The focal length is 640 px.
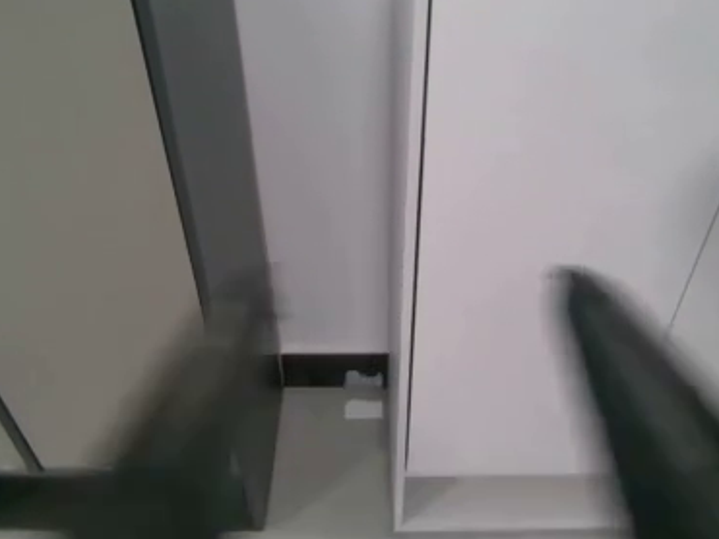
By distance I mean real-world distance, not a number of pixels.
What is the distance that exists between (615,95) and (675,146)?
0.058 m

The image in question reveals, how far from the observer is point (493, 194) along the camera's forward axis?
1.405 ft

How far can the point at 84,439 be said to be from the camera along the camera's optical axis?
0.586 meters

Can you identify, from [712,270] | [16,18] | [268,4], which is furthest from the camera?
[268,4]

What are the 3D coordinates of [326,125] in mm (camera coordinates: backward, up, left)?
(-648, 144, 35)

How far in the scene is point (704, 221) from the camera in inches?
17.35

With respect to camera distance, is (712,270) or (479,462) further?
(479,462)

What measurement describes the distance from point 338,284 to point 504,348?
29.3 cm

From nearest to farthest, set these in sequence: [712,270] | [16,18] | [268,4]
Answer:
[16,18] < [712,270] < [268,4]

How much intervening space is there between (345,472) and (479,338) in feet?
1.102

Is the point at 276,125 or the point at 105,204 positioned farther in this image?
the point at 276,125

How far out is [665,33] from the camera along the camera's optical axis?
367 millimetres

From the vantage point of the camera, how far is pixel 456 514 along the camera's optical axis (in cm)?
69.7

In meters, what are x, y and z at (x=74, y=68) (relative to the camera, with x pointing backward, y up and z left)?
(-0.377, 0.117, 0.168)

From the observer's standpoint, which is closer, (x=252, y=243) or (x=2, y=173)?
(x=2, y=173)

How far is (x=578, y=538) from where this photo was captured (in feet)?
2.278

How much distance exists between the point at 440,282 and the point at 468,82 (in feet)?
0.496

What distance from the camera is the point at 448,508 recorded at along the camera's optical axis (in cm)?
69.9

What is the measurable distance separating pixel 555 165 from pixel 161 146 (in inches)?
9.98

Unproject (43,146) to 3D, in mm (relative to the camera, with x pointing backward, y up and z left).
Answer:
(-407, 78, 202)

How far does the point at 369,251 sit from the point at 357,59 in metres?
0.219

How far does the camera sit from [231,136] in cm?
55.7

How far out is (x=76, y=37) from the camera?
0.366 meters
